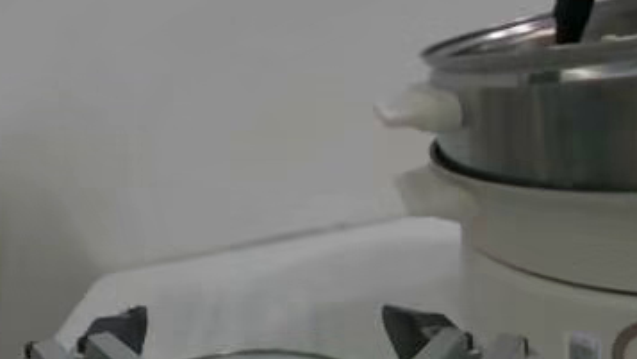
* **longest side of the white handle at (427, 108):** 5.2 cm
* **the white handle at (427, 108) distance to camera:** 36.1 cm
